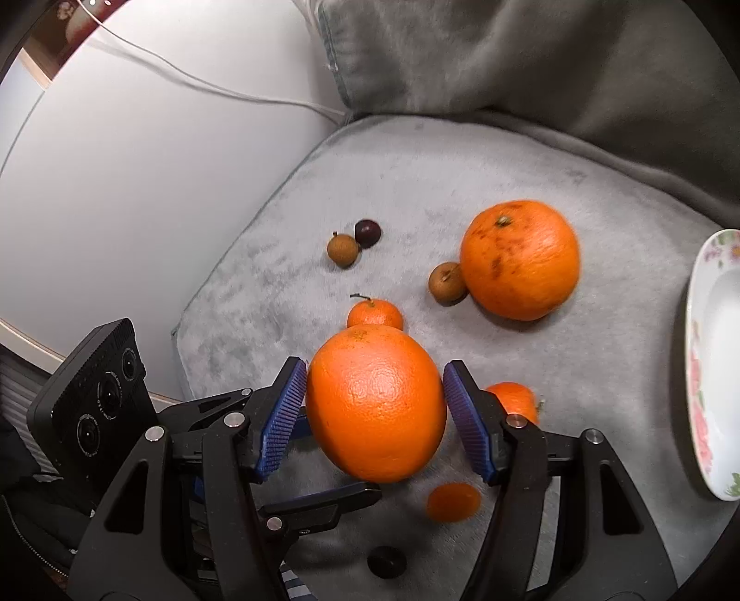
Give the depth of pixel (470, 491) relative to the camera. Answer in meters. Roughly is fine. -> 0.11m, roughly.
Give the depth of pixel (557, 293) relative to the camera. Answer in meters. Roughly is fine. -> 0.12m, roughly.
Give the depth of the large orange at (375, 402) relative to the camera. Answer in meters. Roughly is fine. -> 0.10m, roughly.
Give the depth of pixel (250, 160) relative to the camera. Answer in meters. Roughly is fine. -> 0.33m, roughly.
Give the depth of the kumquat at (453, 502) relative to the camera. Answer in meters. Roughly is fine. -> 0.11m, roughly.
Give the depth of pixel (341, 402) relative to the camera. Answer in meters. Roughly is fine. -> 0.10m, roughly.
